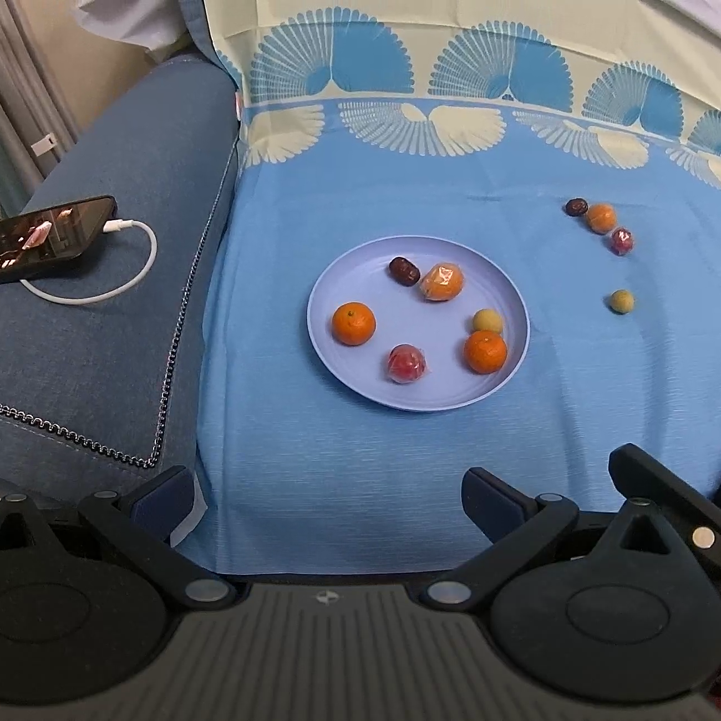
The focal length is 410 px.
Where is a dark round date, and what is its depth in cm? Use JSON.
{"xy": [576, 206], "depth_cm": 42.6}
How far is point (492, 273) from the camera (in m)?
0.372
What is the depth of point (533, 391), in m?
0.322
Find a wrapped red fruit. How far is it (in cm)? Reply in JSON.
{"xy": [622, 241], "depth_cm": 38.0}
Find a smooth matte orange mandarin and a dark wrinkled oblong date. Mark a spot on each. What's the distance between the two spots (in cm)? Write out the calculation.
Smooth matte orange mandarin: at (352, 324), depth ≈ 34.6 cm
Dark wrinkled oblong date: at (402, 272), depth ≈ 38.6 cm
Difference across the image ≈ 7.5 cm
Depth difference = 38.6 - 34.6 = 4.0 cm
Straight-line distance = √(difference across the image² + depth difference²) = √(7.5² + 4.0²) = 8.5 cm
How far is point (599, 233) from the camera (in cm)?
41.4
